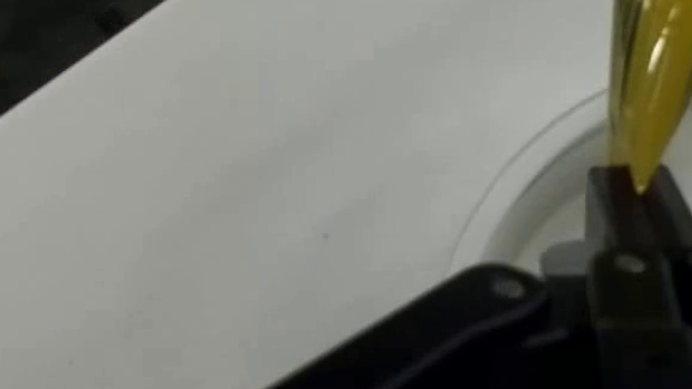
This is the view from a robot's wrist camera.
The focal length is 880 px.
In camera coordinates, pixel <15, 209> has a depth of 10 in.
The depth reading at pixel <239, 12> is 10 in.
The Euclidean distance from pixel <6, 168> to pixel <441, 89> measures 5 in.
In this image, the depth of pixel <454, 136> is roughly 11 in.
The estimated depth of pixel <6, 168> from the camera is 10 in.
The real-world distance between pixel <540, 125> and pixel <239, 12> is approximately 4 in.
